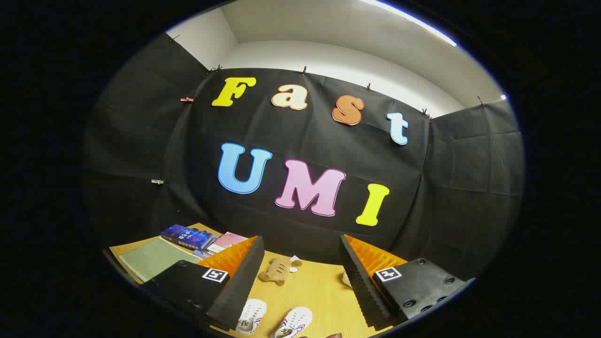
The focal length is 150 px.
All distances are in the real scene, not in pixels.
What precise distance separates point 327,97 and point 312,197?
0.777 meters

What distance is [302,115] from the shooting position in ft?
3.048

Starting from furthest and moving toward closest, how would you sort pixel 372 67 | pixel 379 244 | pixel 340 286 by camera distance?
1. pixel 372 67
2. pixel 379 244
3. pixel 340 286

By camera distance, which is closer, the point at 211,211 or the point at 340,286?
the point at 340,286

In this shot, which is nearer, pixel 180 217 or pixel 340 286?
pixel 340 286

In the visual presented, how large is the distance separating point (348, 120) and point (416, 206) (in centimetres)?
84.9

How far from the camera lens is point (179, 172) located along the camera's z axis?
0.948 metres

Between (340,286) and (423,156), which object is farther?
(423,156)

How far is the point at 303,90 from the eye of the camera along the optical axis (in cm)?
94.9

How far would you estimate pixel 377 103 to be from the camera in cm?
92.9

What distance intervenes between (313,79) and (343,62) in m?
0.479

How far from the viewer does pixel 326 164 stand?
90.6cm

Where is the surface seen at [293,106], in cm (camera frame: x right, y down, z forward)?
(-7.7, -52.8, 94.2)

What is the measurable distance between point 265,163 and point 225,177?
1.019 feet

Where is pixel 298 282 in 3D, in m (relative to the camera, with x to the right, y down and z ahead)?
(-0.031, 0.564, 0.539)

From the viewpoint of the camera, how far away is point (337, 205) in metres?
0.893

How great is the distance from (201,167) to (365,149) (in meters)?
1.154

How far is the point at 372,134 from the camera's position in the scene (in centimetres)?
91.3

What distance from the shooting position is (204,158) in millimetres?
949

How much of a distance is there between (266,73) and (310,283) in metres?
1.627

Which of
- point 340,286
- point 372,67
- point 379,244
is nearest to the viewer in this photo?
point 340,286

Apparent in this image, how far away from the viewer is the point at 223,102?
3.151 feet

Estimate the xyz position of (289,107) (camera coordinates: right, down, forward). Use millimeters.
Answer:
(-102, -519, 940)
